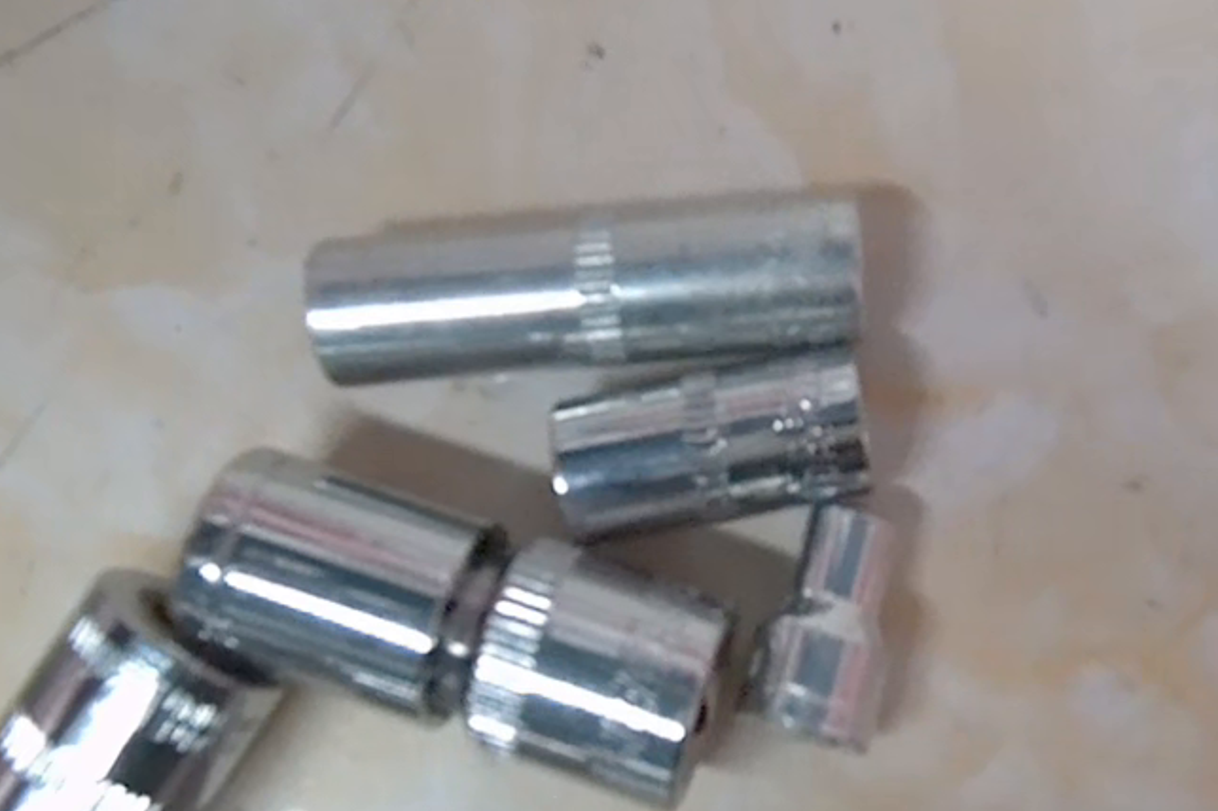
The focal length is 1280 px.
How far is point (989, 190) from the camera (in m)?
0.115
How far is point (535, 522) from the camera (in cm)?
11.4
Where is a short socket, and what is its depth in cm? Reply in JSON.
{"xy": [116, 749], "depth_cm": 10.0}
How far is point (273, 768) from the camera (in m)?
0.114
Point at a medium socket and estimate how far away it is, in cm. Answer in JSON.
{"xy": [658, 283], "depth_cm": 10.6}
